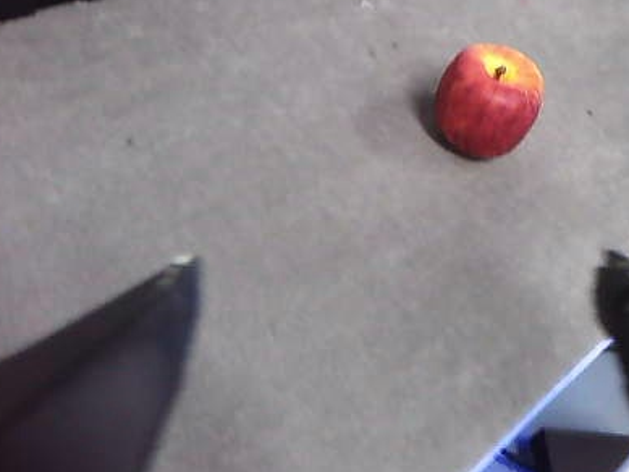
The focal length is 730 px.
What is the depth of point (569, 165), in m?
0.545
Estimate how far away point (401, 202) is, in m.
0.466
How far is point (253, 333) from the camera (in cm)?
37.8
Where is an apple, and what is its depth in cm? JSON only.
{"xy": [492, 84], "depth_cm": 47.2}
